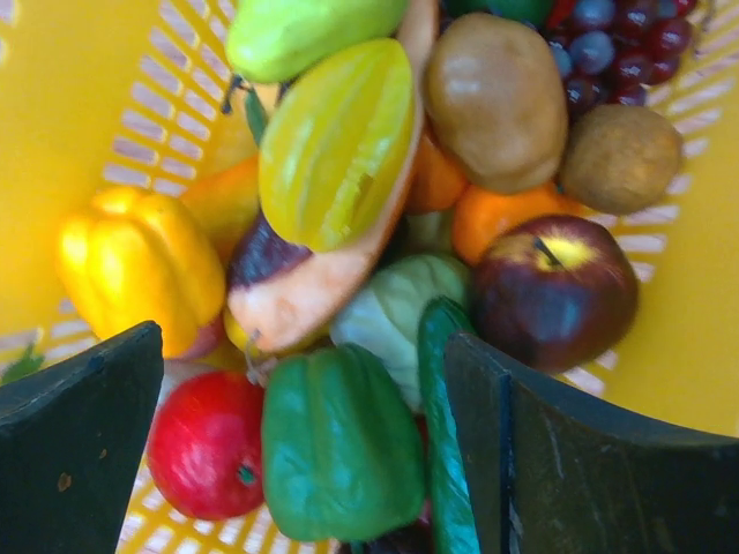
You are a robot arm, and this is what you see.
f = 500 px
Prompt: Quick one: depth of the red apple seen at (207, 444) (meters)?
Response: 0.231 meters

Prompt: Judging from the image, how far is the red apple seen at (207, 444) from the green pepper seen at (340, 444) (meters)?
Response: 0.067 meters

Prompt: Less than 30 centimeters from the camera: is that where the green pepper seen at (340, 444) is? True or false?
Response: True

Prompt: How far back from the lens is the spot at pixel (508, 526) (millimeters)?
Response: 99 millimeters

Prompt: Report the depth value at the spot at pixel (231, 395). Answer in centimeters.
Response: 24.8 centimeters

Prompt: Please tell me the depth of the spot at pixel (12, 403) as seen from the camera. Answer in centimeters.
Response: 8.0 centimeters

